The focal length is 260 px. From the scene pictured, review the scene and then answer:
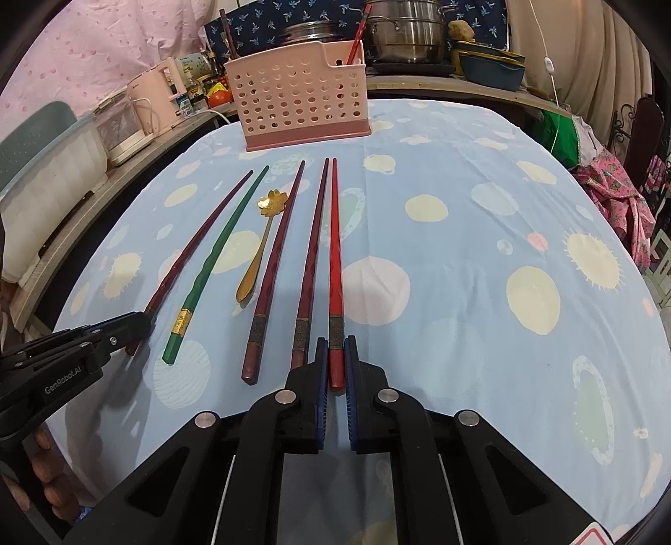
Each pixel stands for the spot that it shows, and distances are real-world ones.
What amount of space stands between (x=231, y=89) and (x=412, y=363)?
0.383 meters

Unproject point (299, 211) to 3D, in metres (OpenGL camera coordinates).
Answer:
(-0.032, 0.059, -0.213)

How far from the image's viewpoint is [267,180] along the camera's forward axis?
0.260 meters

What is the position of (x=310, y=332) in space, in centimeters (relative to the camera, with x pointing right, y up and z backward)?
(-1.4, -2.8, -14.0)

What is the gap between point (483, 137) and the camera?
0.937ft

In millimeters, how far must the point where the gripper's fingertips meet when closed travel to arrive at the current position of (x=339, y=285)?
42

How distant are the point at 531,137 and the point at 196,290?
3.399 feet

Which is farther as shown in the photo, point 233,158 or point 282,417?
point 233,158

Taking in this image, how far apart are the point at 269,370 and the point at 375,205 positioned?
14.7cm

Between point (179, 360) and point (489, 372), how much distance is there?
18.0 cm

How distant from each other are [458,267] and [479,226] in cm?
4.9

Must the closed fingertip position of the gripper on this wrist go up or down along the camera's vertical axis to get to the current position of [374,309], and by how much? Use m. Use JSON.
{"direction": "up", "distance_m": 0.021}

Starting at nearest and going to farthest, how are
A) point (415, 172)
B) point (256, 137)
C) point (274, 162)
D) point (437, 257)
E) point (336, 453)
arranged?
point (336, 453) < point (437, 257) < point (415, 172) < point (274, 162) < point (256, 137)

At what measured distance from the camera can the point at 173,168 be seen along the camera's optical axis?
37.4 centimetres

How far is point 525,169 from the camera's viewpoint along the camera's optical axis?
0.731ft

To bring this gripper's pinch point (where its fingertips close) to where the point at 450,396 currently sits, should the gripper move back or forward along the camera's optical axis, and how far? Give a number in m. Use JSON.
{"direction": "back", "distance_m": 0.023}

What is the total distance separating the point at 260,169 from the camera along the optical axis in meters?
0.282

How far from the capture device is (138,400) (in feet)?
0.397

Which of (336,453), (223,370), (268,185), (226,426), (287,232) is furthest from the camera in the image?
(268,185)

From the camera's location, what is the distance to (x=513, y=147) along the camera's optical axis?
0.263m

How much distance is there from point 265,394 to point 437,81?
31.96 inches

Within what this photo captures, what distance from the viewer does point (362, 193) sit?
21.6cm

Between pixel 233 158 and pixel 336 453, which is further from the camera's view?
pixel 233 158

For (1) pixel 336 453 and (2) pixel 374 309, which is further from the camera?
(2) pixel 374 309

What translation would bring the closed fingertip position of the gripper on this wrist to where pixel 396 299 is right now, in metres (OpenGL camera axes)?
(0.033, 0.026, -0.016)

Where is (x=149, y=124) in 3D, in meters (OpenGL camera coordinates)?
(-0.585, 0.490, -0.537)

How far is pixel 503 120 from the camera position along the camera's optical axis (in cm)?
35.7
